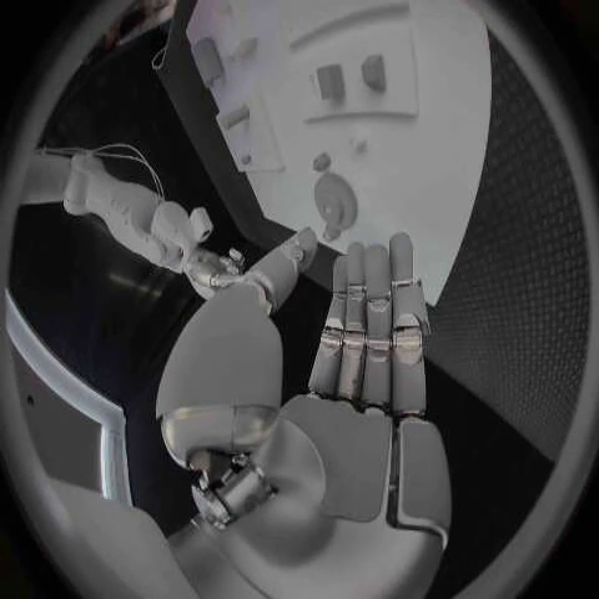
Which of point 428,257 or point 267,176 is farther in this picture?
point 267,176

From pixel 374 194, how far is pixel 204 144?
50.7 centimetres

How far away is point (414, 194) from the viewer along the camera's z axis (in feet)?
0.389

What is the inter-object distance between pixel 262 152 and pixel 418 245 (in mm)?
233

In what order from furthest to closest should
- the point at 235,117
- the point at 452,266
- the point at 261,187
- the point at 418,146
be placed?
the point at 261,187, the point at 235,117, the point at 452,266, the point at 418,146

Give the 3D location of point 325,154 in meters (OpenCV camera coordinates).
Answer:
(0.025, -0.125, 0.157)

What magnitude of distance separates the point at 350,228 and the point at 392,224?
61mm

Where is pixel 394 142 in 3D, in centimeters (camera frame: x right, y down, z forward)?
(7.5, -10.2, 10.3)

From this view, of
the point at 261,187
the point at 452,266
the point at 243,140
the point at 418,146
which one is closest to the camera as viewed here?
the point at 418,146

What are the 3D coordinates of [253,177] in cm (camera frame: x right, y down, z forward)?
(-9.4, -19.2, 29.4)

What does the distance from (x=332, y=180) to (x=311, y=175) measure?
0.037 metres

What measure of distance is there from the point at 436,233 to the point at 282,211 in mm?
255

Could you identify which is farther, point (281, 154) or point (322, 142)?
point (281, 154)

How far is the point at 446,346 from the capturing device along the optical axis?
19.0 cm

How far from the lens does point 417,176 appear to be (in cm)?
10.7

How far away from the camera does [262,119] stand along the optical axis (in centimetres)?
17.0

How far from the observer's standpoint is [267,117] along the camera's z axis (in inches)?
6.65

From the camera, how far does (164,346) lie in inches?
49.44

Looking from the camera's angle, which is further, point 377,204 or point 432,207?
point 377,204

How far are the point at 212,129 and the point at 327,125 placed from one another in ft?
1.137

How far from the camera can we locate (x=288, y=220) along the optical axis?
12.14 inches

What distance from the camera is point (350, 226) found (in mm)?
194

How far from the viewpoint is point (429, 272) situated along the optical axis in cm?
15.4
